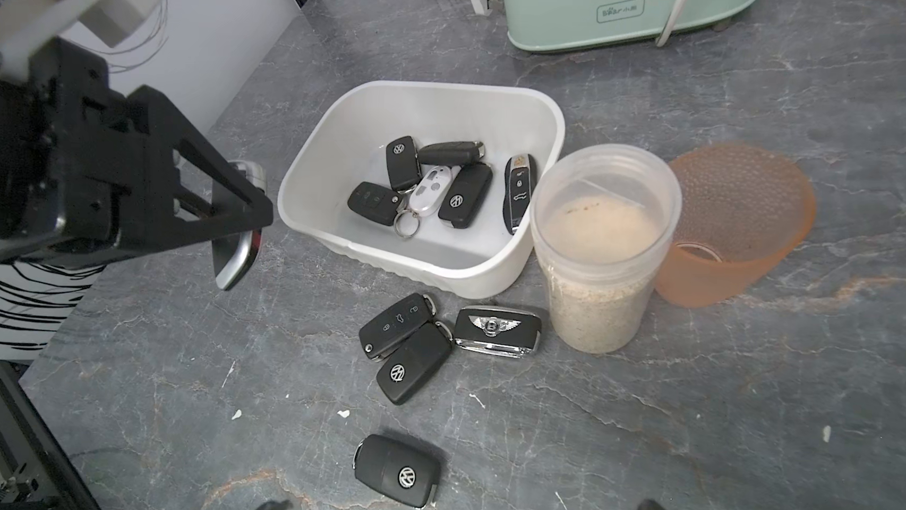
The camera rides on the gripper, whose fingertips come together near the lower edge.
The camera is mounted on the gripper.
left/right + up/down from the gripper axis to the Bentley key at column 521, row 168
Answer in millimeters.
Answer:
52 mm to the right; 48 mm up
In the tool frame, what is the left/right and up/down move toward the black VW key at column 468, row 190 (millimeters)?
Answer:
5 mm to the right; 29 mm up
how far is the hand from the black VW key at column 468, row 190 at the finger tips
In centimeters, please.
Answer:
27.8 cm
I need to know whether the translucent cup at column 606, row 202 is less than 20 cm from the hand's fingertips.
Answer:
Yes
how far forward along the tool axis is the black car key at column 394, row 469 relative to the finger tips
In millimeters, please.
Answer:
115 mm
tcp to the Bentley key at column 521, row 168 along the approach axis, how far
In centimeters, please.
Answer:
27.2 cm
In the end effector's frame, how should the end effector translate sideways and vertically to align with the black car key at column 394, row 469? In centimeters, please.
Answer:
4.8 cm to the left; 12.2 cm down
